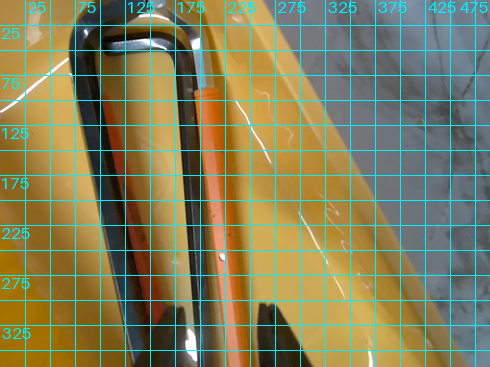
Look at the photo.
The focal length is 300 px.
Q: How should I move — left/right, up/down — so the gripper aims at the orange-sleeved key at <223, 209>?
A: Getting the TCP in line with the orange-sleeved key at <223, 209> takes 0.1cm left and 0.5cm up.
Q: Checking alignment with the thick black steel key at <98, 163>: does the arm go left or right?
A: Relative to the end effector, the thick black steel key at <98, 163> falls on the left.
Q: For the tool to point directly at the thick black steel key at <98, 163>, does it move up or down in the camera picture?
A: To aim directly at the thick black steel key at <98, 163>, the end effector must shift, in its own camera frame, up.
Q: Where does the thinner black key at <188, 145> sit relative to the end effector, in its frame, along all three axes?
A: Reaching the thinner black key at <188, 145> means the fingers travel 1.7cm left, 2.9cm up and 6.0cm forward.
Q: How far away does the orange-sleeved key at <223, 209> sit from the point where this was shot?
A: From the lens, the orange-sleeved key at <223, 209> is about 13.6cm away.
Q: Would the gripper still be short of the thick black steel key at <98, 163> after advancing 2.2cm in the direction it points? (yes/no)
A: yes
